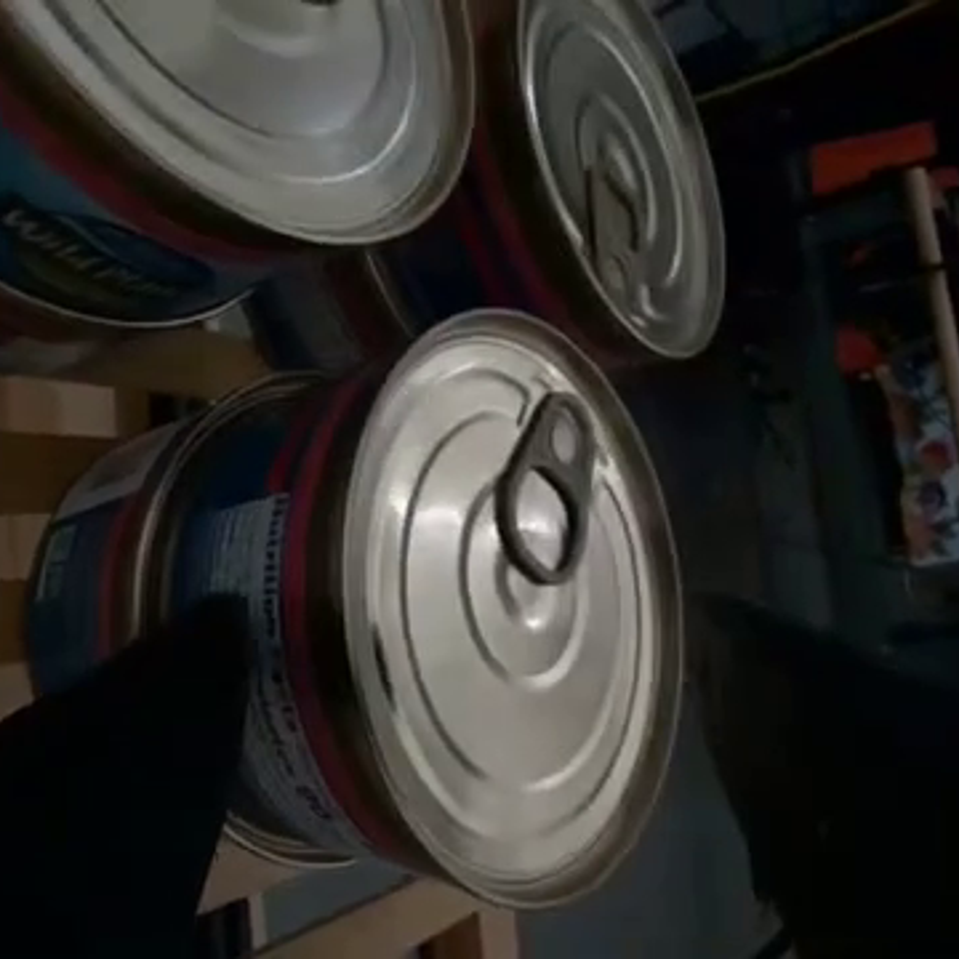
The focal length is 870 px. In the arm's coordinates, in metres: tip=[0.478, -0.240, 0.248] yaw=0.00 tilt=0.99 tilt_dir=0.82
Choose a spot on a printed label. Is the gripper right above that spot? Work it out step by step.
Printed label: pixel (241, 536)
Spot straight below the gripper: (470, 633)
Error right in the image ≈ -0.021 m
Error up in the image ≈ 0.012 m
Image right, in the arm's axes = (cos(yaw), sin(yaw)) = (cos(0.00), sin(0.00)) = (1.000, 0.000)
Image up, in the arm's axes = (-sin(yaw), cos(yaw)) = (0.000, 1.000)
Move = error right × image right + error up × image up = -0.021 × (1.000, 0.000) + 0.012 × (0.000, 1.000) = (-0.021, 0.012) m
Goal = tip + move = (0.478, -0.240) + (-0.021, 0.012) = (0.457, -0.228) m
Distance to move = √((-0.021)² + 0.012²) = 0.024 m
Lined up (within 0.02 m)? 0.024 ≥ 0.02, so no
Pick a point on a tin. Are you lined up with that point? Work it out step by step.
Tin: pixel (129, 147)
Spot straight below the gripper: (470, 633)
Error right in the image ≈ -0.052 m
Error up in the image ≈ 0.044 m
Image right, in the arm's axes = (cos(yaw), sin(yaw)) = (cos(0.00), sin(0.00)) = (1.000, 0.000)
Image up, in the arm's axes = (-sin(yaw), cos(yaw)) = (0.000, 1.000)
Move = error right × image right + error up × image up = -0.052 × (1.000, 0.000) + 0.044 × (0.000, 1.000) = (-0.052, 0.044) m
Goal = tip + move = (0.478, -0.240) + (-0.052, 0.044) = (0.426, -0.196) m
Distance to move = √((-0.052)² + 0.044²) = 0.068 m
Lined up (within 0.02 m)? 0.068 ≥ 0.02, so no
